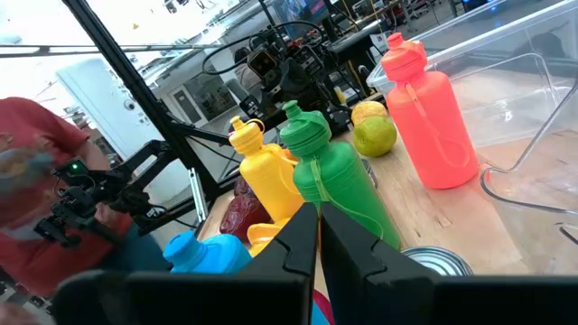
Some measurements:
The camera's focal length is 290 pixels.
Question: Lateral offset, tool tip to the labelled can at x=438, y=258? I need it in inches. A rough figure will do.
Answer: Looks like 5 inches to the right.

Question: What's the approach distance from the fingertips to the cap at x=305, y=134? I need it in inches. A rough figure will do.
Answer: 7 inches.

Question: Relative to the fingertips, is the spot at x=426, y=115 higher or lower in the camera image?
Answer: The spot at x=426, y=115 is higher in the camera image.

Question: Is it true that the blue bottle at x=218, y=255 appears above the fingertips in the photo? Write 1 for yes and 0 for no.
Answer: 0.

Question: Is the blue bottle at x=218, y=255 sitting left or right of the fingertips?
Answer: The answer is left.

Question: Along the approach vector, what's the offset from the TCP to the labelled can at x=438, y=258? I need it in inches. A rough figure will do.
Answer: Close to 4 inches.

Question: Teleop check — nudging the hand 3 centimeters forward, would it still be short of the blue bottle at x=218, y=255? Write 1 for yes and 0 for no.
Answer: 0

